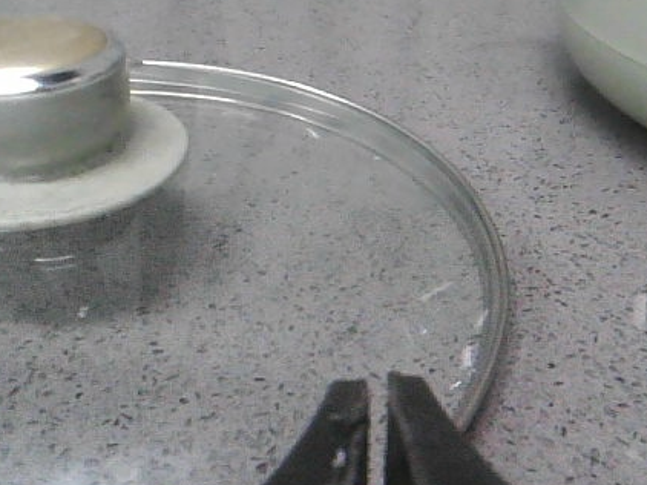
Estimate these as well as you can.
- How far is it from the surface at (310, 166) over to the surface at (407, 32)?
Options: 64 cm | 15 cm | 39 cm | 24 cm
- 15 cm
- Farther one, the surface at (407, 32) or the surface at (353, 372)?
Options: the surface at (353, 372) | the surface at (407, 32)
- the surface at (407, 32)
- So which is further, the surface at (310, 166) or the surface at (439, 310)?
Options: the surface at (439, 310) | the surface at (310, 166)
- the surface at (310, 166)
